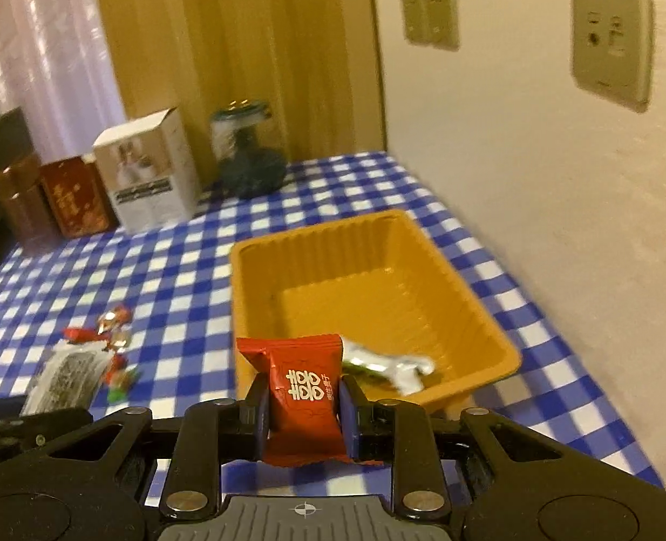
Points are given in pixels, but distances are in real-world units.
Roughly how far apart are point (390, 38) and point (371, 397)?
2.056ft

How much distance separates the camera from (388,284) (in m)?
0.478

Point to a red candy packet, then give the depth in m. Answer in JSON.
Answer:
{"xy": [303, 392], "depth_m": 0.128}

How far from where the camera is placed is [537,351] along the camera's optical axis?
364mm

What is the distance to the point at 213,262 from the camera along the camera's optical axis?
56.2 centimetres

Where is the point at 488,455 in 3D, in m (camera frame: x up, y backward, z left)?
(-0.035, -0.069, -0.031)

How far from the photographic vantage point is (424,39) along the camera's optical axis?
52.3 centimetres

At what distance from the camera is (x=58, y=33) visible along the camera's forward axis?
111.2cm

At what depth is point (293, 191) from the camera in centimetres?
71.7

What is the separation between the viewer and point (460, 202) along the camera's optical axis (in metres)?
0.571

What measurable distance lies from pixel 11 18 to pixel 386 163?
1626 millimetres

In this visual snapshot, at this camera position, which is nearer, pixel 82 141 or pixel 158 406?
pixel 158 406

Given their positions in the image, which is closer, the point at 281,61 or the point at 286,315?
the point at 286,315

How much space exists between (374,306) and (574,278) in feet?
0.726

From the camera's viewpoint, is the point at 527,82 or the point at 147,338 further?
the point at 147,338

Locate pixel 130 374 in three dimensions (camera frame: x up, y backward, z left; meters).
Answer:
(-0.112, -0.385, 0.217)

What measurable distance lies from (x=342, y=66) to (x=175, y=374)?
636 mm

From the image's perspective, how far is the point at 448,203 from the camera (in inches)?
24.23
